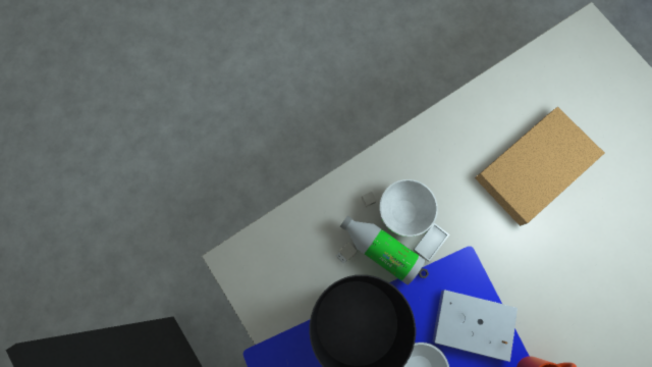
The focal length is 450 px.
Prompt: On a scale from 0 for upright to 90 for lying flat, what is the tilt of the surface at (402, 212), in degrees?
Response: 90

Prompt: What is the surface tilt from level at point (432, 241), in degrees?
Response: 0

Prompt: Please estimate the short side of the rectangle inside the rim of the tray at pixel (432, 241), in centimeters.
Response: 3.5

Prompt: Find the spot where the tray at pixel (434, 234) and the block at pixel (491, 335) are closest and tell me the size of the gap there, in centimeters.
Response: 6.5

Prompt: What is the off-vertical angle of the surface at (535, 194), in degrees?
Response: 90

